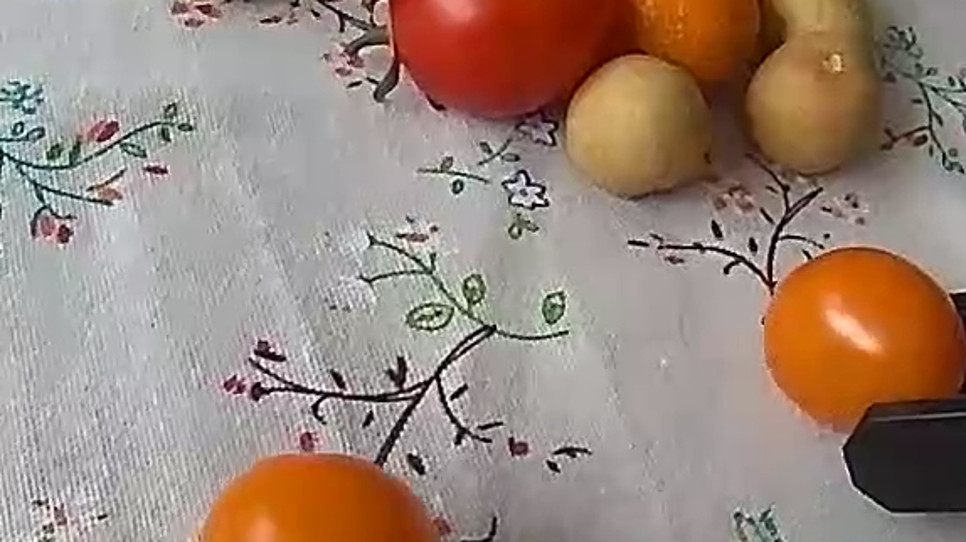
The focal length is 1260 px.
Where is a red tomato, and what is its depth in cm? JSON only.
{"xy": [505, 7], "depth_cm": 20.8}
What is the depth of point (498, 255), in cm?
21.2
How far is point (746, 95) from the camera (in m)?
0.243
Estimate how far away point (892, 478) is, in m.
0.175
